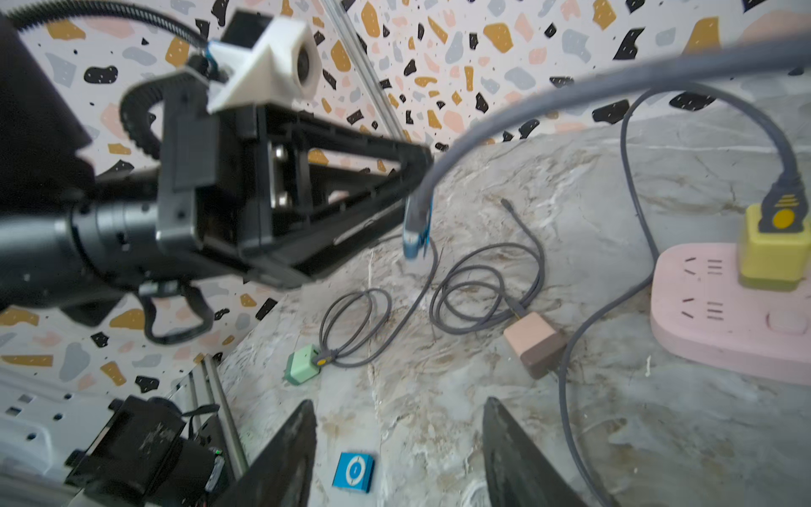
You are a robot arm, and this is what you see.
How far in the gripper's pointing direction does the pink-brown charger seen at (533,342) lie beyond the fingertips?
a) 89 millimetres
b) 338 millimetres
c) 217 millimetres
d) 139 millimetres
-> d)
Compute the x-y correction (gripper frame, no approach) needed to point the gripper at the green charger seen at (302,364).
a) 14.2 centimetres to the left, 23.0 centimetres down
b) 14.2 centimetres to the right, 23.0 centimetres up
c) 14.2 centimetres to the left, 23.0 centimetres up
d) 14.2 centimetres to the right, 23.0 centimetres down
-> a)
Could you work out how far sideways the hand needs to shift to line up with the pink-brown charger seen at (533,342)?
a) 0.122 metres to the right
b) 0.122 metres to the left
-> a)
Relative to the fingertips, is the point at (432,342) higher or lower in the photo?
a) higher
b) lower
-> a)
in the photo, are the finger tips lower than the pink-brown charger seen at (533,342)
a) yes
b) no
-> a)
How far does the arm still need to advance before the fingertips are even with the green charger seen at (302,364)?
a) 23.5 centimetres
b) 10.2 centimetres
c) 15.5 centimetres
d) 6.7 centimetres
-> a)
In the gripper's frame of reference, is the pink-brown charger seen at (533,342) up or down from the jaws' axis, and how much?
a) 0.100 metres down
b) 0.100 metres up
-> a)
